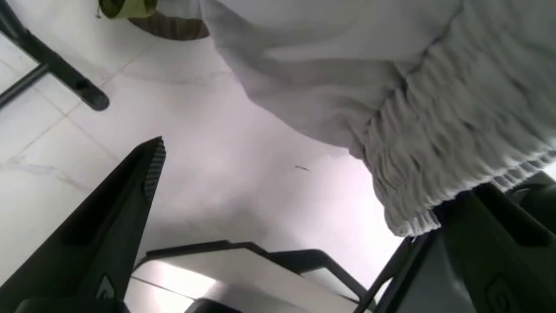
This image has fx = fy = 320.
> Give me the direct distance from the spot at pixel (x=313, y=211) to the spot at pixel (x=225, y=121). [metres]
0.30
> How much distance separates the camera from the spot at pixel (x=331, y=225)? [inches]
31
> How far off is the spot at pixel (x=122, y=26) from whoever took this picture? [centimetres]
72
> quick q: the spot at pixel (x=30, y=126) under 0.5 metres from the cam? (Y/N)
N
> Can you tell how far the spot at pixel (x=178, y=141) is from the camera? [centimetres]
71
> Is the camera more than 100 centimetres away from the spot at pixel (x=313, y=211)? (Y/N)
N
